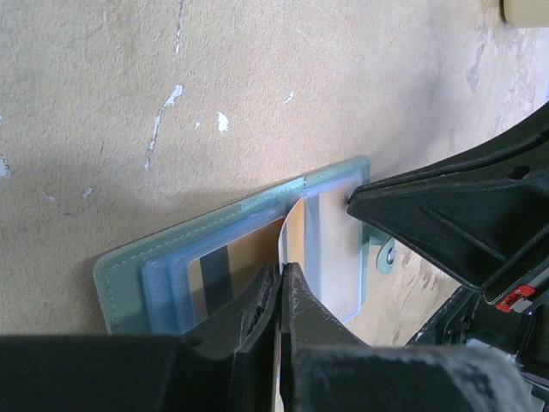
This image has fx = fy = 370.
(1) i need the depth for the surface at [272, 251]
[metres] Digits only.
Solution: 0.174
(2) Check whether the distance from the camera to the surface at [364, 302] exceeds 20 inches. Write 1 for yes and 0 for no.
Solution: 0
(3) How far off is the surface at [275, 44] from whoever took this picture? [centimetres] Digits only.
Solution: 15.0
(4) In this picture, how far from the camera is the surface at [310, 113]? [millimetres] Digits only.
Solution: 175
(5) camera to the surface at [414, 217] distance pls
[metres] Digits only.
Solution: 0.183
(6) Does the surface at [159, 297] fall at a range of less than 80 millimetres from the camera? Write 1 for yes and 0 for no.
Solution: 0
